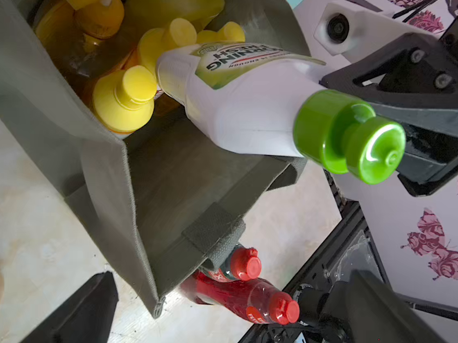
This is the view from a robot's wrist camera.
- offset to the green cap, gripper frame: 2 inches to the right, 2 inches up, 1 inch forward
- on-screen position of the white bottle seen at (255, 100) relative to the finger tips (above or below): Above
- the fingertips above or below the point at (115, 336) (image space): Above
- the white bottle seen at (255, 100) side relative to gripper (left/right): Right
